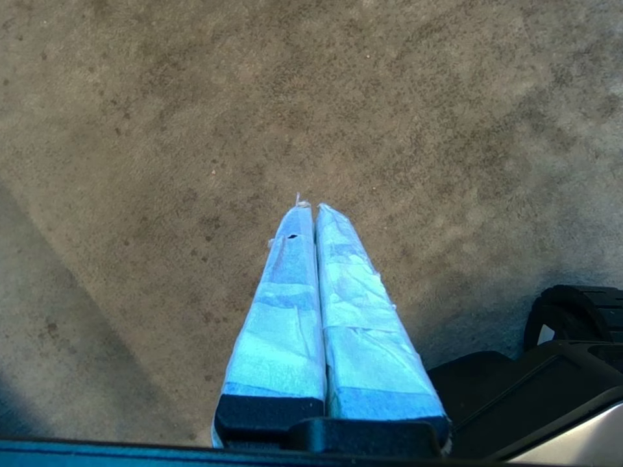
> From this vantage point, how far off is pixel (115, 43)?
0.437 m.
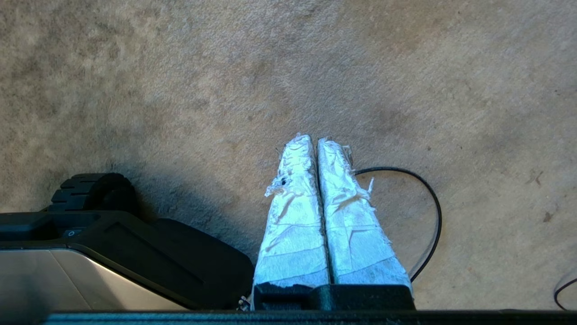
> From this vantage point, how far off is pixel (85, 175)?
0.441 m.
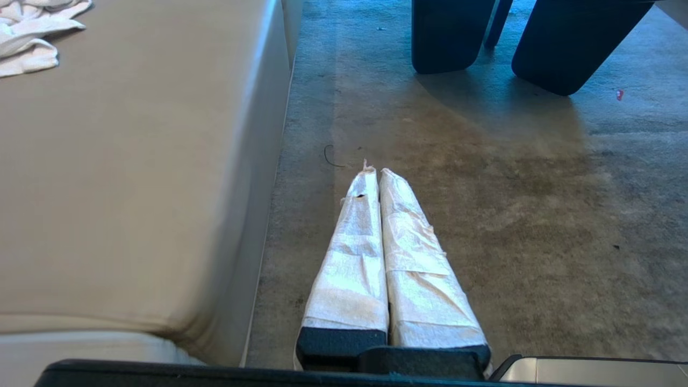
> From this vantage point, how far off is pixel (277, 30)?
0.740 m.
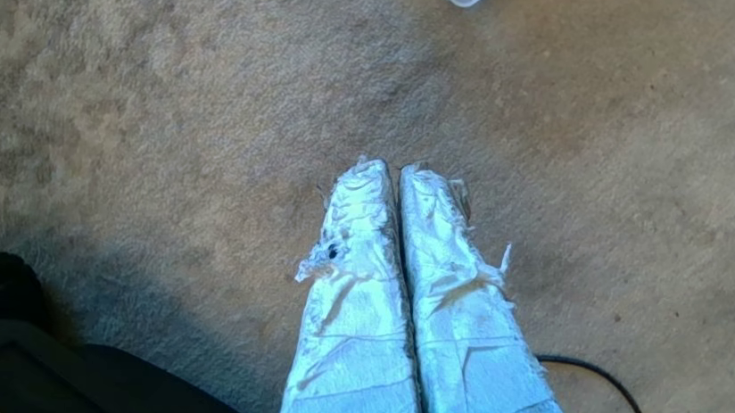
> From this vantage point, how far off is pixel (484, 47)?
0.469 m.
